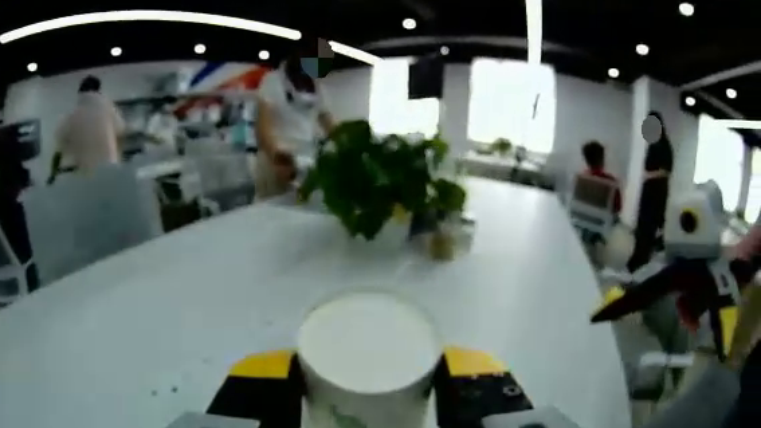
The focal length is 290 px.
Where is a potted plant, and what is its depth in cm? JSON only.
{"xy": [375, 179], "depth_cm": 55.0}
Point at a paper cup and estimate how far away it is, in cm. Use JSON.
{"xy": [367, 393], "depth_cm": 7.6}
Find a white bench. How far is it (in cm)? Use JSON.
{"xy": [144, 315], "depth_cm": 41.1}
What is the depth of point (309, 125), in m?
1.276
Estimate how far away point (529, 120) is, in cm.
413.7
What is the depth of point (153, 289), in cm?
49.5
